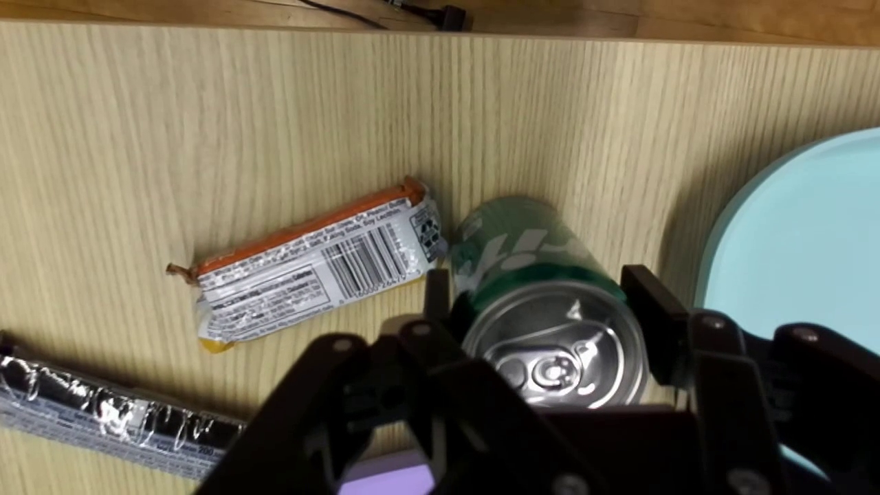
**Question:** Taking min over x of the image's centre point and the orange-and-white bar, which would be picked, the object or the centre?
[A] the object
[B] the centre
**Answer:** A

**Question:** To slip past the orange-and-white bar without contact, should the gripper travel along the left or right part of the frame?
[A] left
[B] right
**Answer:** B

